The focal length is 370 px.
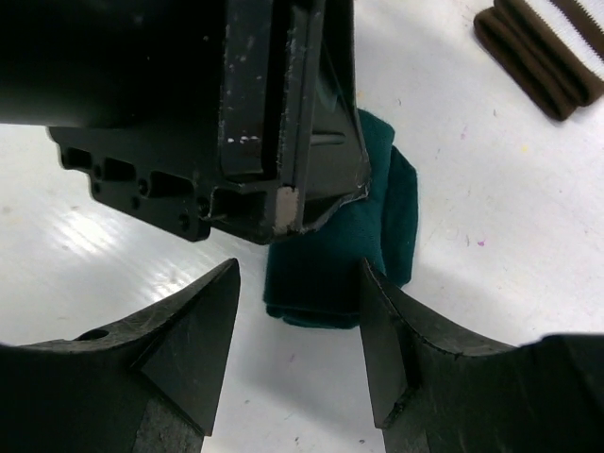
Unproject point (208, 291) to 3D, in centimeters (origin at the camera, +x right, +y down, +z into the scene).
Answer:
(-3.0, 1.9, 10.8)

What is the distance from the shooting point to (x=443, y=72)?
190mm

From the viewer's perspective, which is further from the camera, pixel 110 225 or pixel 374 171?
pixel 110 225

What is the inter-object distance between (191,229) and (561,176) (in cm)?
18.7

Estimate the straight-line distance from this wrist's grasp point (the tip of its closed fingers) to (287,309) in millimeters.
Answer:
19

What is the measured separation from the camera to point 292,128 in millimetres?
74

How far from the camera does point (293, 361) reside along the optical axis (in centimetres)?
17.7

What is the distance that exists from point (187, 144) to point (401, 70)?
156 millimetres

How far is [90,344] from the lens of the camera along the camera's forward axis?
0.068 metres

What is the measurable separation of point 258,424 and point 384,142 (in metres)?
0.143

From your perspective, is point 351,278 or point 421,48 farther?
point 421,48

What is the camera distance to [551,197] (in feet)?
0.606

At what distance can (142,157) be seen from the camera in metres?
0.077

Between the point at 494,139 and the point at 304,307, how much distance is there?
0.129m

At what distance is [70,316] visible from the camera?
179mm

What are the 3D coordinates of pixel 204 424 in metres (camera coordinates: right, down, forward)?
(-0.029, 0.055, 0.102)

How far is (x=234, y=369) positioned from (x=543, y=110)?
0.662 ft

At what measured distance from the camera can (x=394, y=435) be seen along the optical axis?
85 mm

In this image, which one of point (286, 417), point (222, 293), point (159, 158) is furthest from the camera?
point (286, 417)

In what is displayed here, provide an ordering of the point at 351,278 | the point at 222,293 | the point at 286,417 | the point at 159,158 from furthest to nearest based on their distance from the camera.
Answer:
the point at 286,417, the point at 351,278, the point at 222,293, the point at 159,158

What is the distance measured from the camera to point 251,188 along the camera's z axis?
0.065 meters

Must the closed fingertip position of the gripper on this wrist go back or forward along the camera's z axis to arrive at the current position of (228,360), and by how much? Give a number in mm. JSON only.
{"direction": "forward", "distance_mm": 28}

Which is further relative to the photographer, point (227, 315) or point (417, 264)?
point (417, 264)

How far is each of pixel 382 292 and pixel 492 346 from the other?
4.1cm

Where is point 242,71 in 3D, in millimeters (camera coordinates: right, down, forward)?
(-11, -26, 61)

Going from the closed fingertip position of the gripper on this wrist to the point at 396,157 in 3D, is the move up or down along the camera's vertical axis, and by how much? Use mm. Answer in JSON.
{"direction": "up", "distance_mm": 51}

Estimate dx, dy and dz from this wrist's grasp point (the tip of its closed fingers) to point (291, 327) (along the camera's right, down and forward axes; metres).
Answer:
(-0.004, 0.031, 0.029)
